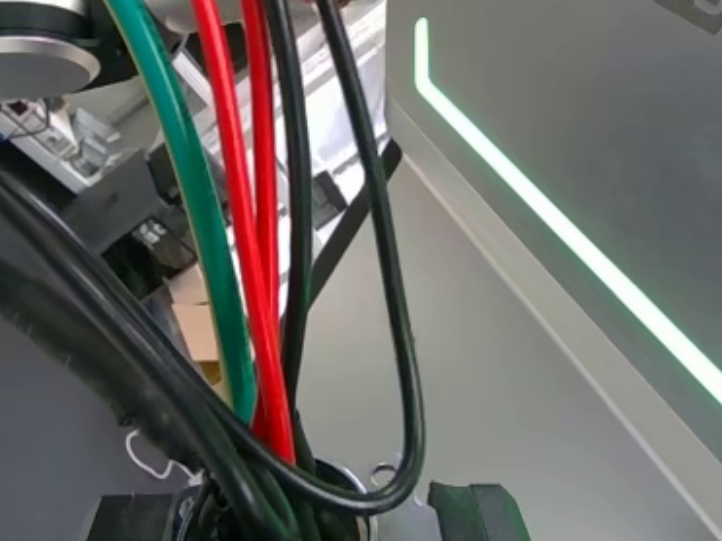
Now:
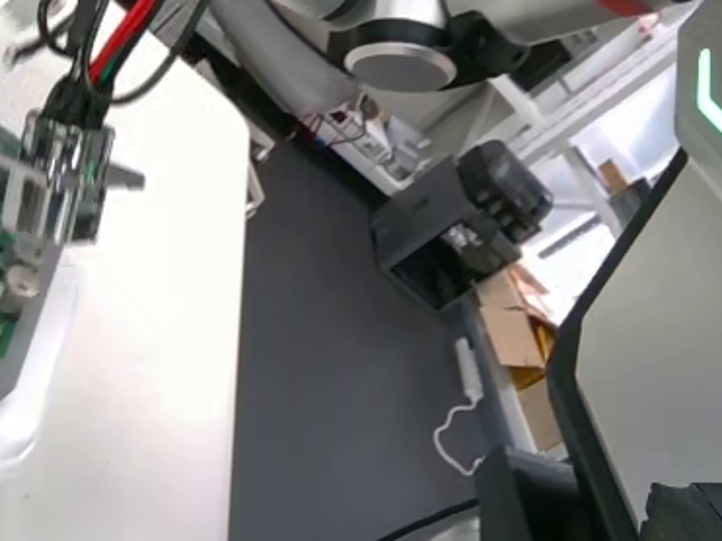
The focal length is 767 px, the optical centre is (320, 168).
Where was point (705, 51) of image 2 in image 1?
[421, 21]
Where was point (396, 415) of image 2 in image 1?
[84, 427]
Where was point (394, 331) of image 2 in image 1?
hidden
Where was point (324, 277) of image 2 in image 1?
hidden
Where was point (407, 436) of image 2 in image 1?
[97, 448]
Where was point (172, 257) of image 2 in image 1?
out of view
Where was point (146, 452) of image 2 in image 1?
out of view
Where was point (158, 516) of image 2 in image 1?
out of view
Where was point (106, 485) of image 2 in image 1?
out of view
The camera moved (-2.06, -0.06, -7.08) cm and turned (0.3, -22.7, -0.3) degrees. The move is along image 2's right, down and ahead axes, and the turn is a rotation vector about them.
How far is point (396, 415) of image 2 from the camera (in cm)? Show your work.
In image 1: (84, 427)
Lens distortion: small
Without the rotation = (84, 427) rotated by (-0.3, 22.7, 0.3) degrees = (394, 421)
Shift in y = 421 - 415 = 6 px, too small to triangulate
Depth by eye ≈ 249.0 cm
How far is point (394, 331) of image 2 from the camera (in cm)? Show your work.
In image 1: hidden, so can't triangulate
Depth by eye ≈ 288.2 cm
